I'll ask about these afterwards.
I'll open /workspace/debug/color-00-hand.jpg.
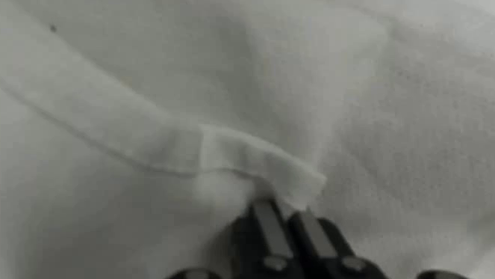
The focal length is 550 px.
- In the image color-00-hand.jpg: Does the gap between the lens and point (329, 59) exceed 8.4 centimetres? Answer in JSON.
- {"estimate": true}
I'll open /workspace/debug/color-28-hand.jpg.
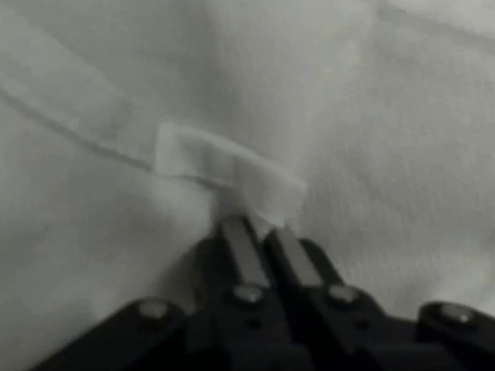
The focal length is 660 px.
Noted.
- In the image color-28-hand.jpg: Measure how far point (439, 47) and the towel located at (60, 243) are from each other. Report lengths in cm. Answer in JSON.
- {"estimate_cm": 10.1}
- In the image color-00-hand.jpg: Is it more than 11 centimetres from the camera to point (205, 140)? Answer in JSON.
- {"estimate": true}
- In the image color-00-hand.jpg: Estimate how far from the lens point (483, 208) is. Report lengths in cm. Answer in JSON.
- {"estimate_cm": 17.4}
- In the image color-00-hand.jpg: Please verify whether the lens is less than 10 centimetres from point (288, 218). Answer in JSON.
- {"estimate": false}
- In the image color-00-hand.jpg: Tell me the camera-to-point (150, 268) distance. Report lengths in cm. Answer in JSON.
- {"estimate_cm": 16.3}
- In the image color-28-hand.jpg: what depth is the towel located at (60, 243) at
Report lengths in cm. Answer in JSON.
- {"estimate_cm": 15.8}
